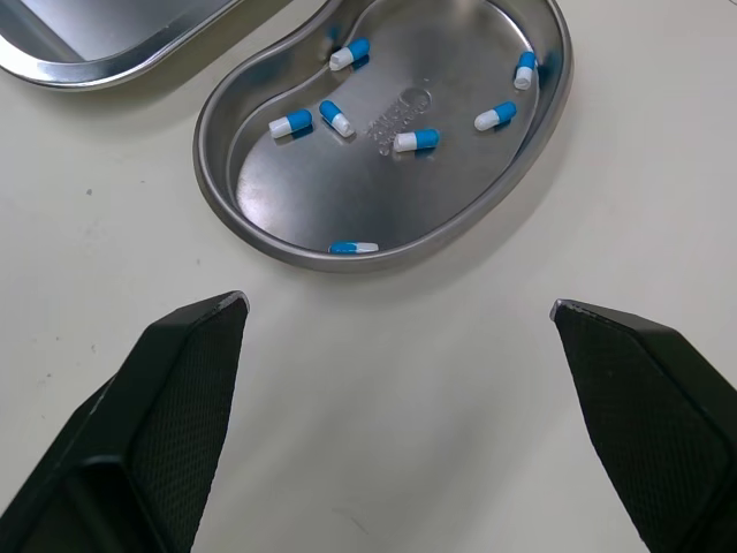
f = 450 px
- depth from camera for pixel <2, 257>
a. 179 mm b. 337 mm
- a
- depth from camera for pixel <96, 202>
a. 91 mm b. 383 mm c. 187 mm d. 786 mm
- c
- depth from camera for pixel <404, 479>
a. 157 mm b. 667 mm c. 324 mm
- a
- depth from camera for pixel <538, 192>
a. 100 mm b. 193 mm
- b
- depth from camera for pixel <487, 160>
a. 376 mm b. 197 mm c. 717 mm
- b
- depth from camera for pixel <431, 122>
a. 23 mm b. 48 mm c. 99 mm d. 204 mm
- d
